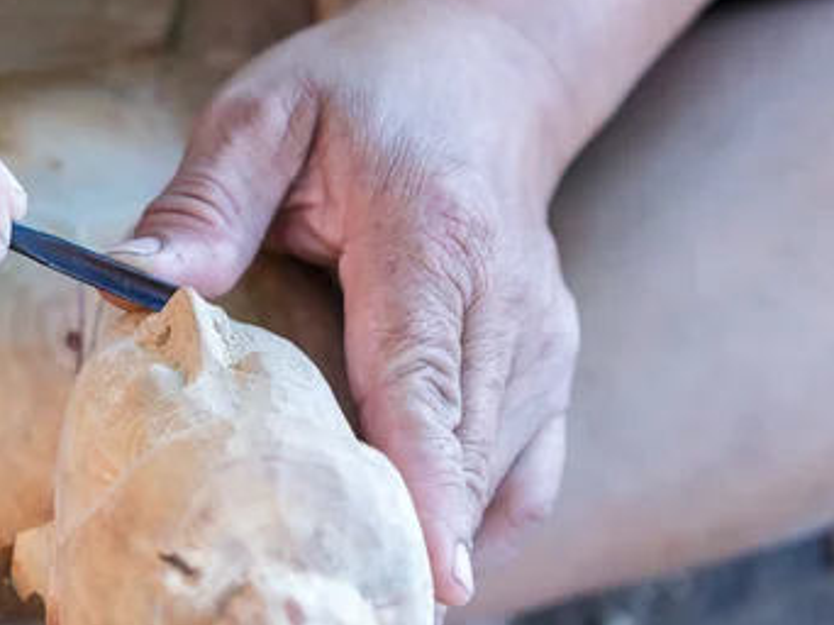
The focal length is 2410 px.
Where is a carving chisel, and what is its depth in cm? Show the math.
Position in the image: (91, 267)
Opposite edges: (13, 235), (169, 299)
Span in pixels = sqrt((169 - 13)^2 + (299 - 235)^2) = 169 px
Physical span: about 3.9 cm
Distance from the camera = focal length * physical span / span in pixels = 2410 * 3.9 / 169 = 55.6 cm
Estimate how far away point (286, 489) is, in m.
0.487
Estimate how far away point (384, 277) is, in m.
0.589
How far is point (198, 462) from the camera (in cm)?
49.2
